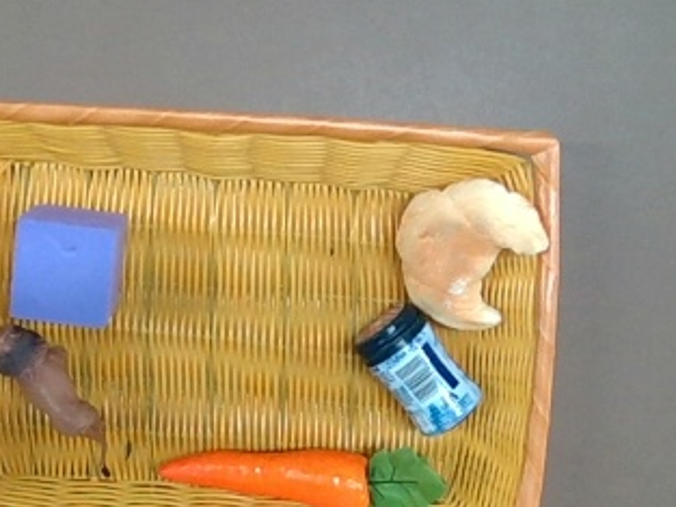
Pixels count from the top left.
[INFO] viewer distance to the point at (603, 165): 0.57 metres
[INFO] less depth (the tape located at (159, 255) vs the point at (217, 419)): no tape in view
